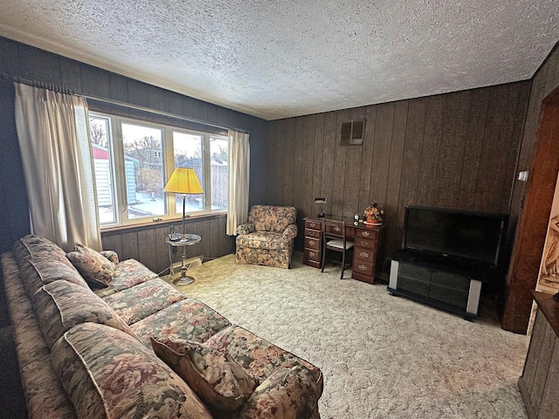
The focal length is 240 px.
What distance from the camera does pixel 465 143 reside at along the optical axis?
2.90 m

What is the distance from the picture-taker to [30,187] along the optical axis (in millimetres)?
2178

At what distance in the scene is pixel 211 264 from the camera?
3.82 m

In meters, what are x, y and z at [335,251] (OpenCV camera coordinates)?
(0.95, 0.72, 4.05)

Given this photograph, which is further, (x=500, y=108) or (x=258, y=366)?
(x=500, y=108)

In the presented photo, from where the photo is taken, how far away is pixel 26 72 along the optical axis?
2.14 m

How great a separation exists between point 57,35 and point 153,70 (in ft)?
2.52

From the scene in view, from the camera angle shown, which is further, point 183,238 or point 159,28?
point 183,238

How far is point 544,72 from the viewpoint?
209 centimetres

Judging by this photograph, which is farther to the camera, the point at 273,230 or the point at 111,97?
the point at 273,230

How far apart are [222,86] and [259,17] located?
146cm

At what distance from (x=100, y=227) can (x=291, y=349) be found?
2477 mm

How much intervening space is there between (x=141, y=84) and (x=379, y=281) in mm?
4006

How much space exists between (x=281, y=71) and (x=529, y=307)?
3.27 m

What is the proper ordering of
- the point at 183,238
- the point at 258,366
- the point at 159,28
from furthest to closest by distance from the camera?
the point at 183,238
the point at 159,28
the point at 258,366

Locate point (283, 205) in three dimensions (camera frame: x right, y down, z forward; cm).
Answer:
(8, -8, 471)

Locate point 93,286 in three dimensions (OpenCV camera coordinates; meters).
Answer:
(-1.60, 0.66, 2.06)

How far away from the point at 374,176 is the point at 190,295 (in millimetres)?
2999

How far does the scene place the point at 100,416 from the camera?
584mm

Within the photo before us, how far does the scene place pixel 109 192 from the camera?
2.84 meters

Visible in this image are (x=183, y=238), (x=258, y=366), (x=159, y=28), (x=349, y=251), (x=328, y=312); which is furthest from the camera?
(x=349, y=251)

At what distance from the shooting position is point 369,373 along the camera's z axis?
5.90 feet

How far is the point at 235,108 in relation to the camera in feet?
13.0
